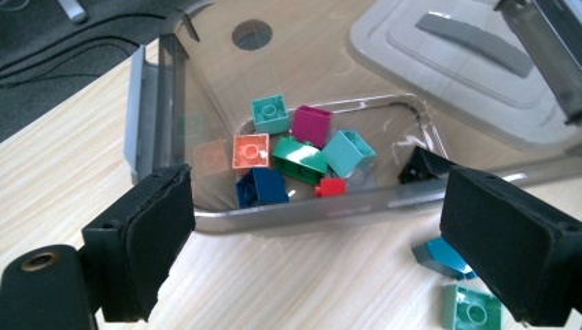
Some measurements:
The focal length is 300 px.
Q1. With y measured upward from the image's bottom edge, which of the magenta brick near (312, 125) or the small red brick near (331, 187) comes first when sorting by y descending?
a) the small red brick b) the magenta brick
A1. b) the magenta brick

Q2. If a caption for this image read 'the orange brick near (250, 150) is on the left, the light teal brick near (349, 153) is on the right', would the caption contain an error?
a) yes b) no
A2. b) no

